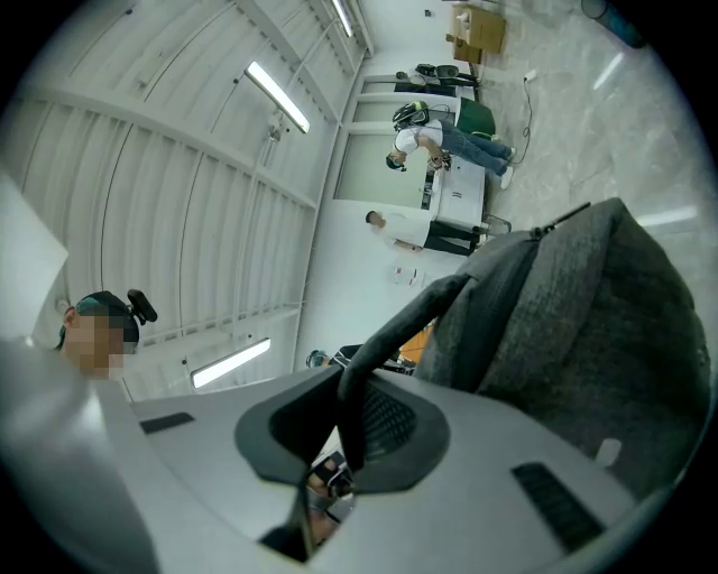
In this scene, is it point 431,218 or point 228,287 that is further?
point 431,218

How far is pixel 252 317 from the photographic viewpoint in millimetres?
2132

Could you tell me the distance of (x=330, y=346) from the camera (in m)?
2.984

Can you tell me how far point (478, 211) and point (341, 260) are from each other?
210.0cm

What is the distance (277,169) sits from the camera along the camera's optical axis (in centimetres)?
186.1

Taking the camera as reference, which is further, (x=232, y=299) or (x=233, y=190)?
(x=232, y=299)

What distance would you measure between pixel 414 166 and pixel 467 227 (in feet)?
4.504

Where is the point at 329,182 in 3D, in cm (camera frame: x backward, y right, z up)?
(-274.2, -45.0, 189.8)

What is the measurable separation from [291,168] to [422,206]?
2.043 m

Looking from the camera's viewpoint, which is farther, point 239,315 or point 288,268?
point 288,268

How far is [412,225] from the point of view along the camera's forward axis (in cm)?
222.5

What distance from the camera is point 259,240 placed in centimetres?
198.0

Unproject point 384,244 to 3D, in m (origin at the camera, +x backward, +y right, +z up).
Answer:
(-2.530, 0.460, 0.653)

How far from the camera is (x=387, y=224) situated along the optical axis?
2.477 m

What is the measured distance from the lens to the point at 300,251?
9.310 ft

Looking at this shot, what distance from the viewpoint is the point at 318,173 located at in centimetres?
258.6

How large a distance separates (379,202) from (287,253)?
1710 millimetres
